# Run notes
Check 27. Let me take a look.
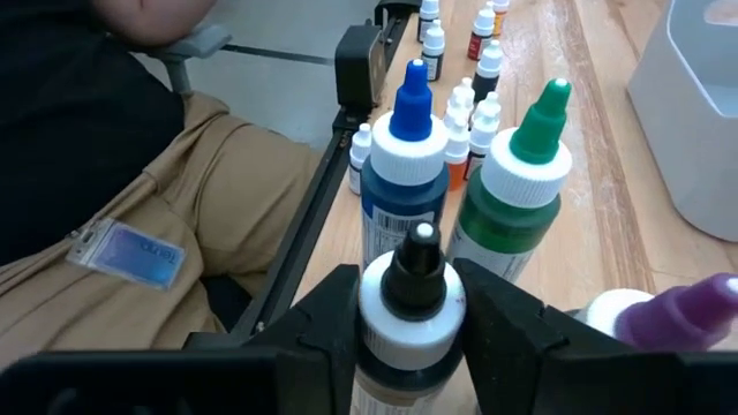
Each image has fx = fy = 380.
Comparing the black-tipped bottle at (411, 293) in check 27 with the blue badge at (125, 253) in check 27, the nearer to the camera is the black-tipped bottle.
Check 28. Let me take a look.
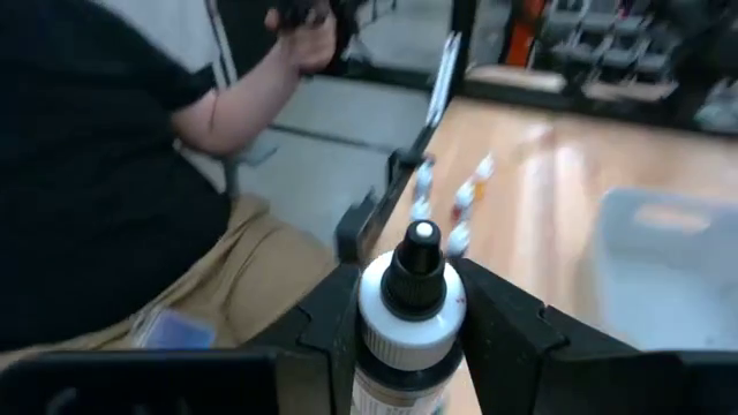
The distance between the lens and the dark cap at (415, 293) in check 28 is 8.3 cm.
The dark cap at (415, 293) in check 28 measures 1.3 cm across.
